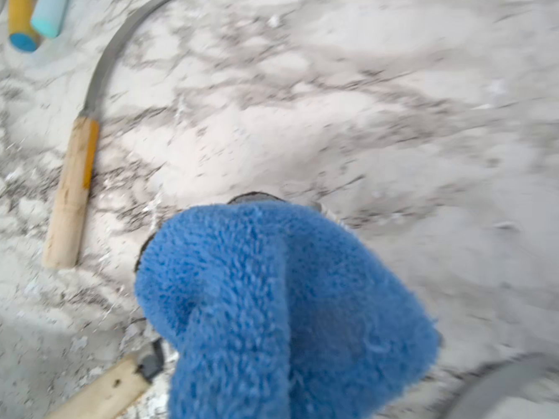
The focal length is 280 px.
- Where along the depth axis is point (396, 72), counting from the camera?
- 23.1 cm
- does point (335, 119) exceed 10 cm in distance from the camera
Return a boolean.
- true
- Which sits further from the lens, point (119, 321) or point (475, 410)?
- point (119, 321)
- Would you say point (549, 363) or point (166, 174) is farther from the camera?
- point (166, 174)
